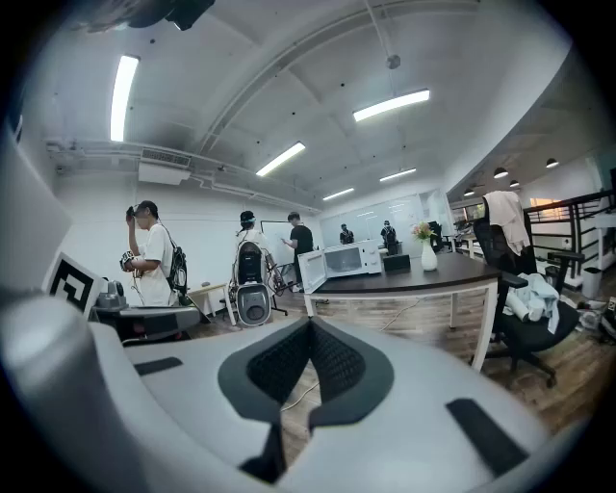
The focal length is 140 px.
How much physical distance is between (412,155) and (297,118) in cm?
446.7

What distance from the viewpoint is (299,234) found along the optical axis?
253.9 centimetres

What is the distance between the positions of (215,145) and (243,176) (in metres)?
1.17

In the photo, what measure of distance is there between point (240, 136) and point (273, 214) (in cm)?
257.8

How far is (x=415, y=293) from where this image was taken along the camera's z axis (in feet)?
2.07

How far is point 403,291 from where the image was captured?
2.171 feet

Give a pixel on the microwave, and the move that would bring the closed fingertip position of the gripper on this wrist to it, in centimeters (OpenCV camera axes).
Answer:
(350, 258), offset (33.1, 4.6, 104.0)

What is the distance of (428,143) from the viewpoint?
3541mm

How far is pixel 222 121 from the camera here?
6.325ft

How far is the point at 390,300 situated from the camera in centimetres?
218.7

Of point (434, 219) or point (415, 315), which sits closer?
point (415, 315)

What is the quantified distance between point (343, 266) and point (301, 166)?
171.44 inches

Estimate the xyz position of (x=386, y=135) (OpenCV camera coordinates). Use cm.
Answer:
(217.5, -319.3, 330.1)

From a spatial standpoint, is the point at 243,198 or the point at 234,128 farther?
the point at 243,198

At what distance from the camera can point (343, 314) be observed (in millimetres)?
2132

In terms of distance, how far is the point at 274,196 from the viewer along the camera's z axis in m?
4.18

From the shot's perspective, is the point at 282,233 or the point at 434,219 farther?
the point at 434,219

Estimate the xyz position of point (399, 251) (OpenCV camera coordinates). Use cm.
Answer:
(321.0, 19.8, 476.0)
